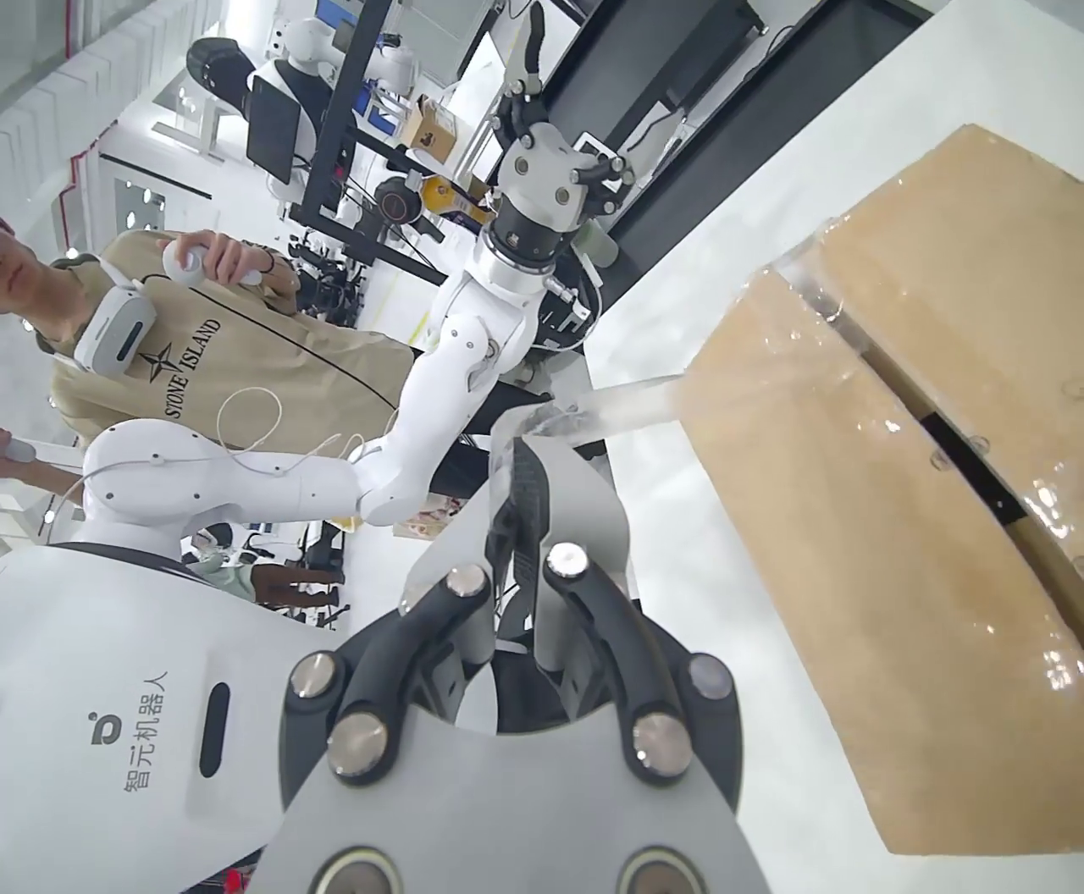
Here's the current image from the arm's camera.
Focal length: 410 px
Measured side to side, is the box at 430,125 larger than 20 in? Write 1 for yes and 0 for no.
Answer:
0
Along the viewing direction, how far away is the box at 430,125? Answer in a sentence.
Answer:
In camera coordinates, the box at 430,125 has a depth of 1.599 m.
